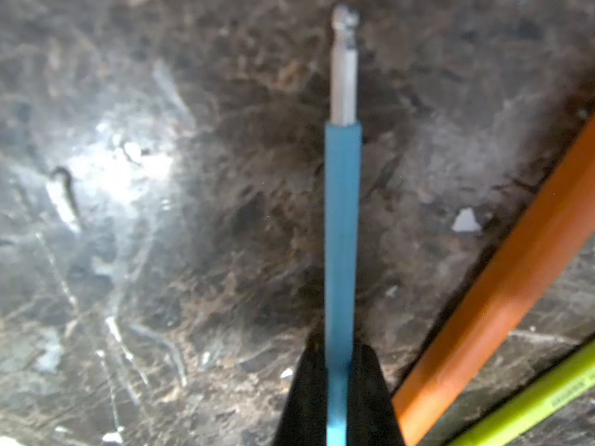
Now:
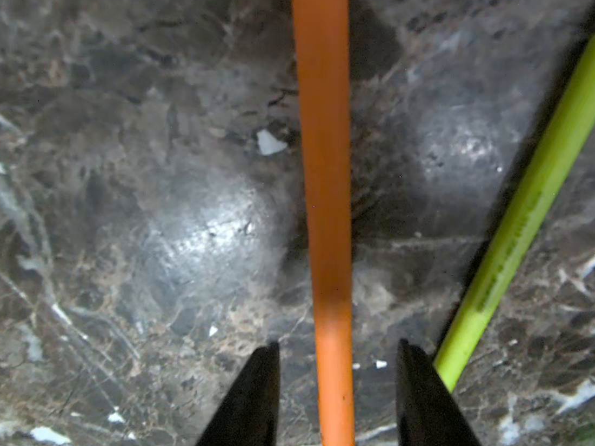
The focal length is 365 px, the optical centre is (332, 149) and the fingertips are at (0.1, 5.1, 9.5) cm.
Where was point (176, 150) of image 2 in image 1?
[371, 200]
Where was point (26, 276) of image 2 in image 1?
[91, 281]
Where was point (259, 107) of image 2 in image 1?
[480, 187]
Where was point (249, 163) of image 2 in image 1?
[434, 234]
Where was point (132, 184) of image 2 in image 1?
[298, 219]
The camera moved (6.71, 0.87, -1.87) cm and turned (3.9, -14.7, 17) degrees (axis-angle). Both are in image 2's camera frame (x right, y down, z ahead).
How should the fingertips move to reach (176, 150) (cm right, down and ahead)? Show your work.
Match in image 1: (371, 200)
Lens distortion: small
Corrected for the turn = (371, 200) rotated by (-3.9, 14.7, -17) degrees = (489, 200)
Shift in x = 489 - 176 = 313 px
Pixels from centre = 489 - 332 = 157 px
Depth = (focal length * move right - pixels from centre * move ahead) / shift = (365 * 6.71 - 157 * (-1.87)) / 313 = (2449.15 - (-293.59)) / 313 = 2742.74 / 313 = 8.8 cm
Right of the camera = (x - centre x) * depth / focal length = (176 - 332) * 8.8 / 365 = -3.8 cm
Down from the camera = (y - centre y) * depth / focal length = (150 - 149) * 8.8 / 365 = 0.0 cm
Offset = (right, down, depth) - fingertips = (-3.8, 0.0, 8.8) - (0.1, 5.1, 9.5) = (-3.9, -5.1, -0.7) cm
If I closed now, would that point be between the fingertips? no
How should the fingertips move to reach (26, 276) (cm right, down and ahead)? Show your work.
Match in image 1: (91, 281)
Lens distortion: small
Corrected for the turn = (91, 281) rotated by (-3.9, 14.7, -17) degrees = (248, 341)
Shift in x = 248 - 26 = 222 px
Pixels from centre = 248 - 332 = -84 px
Depth = (focal length * move right - pixels from centre * move ahead) / shift = (365 * 6.71 - (-84) * (-1.87)) / 222 = (2449.15 - 157.08) / 222 = 2292.07 / 222 = 10.3 cm
Right of the camera ~ -8.7 cm
Down from the camera ~ 3.4 cm
Offset = (right, down, depth) - fingertips = (-8.7, 3.4, 10.3) - (0.1, 5.1, 9.5) = (-8.8, -1.7, 0.8) cm
If I closed now, would that point be between the fingertips? no
